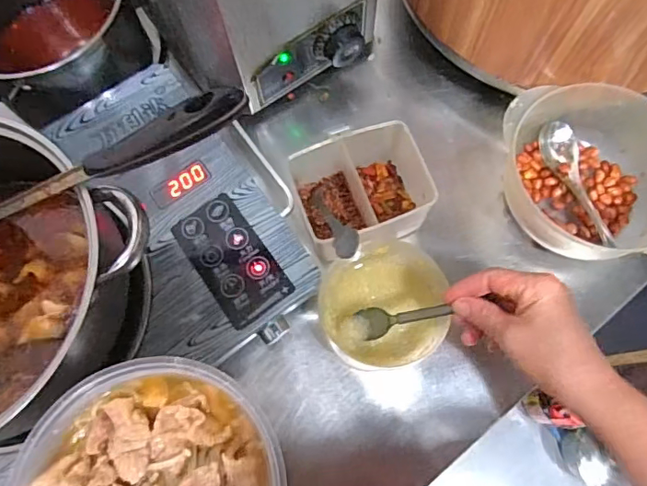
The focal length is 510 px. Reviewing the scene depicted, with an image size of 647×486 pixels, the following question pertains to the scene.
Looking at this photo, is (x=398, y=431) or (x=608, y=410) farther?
(x=398, y=431)

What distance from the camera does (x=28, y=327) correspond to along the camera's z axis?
1.380ft

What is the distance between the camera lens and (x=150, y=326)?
0.435 meters

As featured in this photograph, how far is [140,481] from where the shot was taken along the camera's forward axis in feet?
0.952

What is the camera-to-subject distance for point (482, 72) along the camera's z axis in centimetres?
50.7

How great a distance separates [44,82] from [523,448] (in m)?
1.259

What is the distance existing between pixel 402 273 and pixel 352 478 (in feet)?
0.609

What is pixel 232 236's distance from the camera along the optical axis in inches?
17.93

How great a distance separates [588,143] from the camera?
52.9 cm

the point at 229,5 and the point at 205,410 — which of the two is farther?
the point at 229,5

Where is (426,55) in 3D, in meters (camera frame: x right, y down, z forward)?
(0.115, -0.209, 0.559)

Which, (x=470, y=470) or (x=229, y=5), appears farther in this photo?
(x=470, y=470)

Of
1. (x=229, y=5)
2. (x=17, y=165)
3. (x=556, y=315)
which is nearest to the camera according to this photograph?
(x=556, y=315)

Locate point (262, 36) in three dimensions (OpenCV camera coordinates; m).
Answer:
(-0.070, -0.240, 0.586)

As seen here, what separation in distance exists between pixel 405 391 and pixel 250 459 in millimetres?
206

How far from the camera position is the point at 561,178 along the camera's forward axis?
506 mm

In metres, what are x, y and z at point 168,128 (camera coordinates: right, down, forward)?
(-0.093, -0.069, 0.308)

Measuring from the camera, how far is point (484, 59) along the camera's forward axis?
48.8 centimetres

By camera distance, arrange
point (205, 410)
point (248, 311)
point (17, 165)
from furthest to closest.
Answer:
point (17, 165) > point (248, 311) > point (205, 410)

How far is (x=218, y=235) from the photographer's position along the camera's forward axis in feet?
1.500

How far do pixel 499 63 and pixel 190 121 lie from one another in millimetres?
319

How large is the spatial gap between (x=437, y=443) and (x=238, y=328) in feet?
0.662

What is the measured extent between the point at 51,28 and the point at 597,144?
24.42 inches
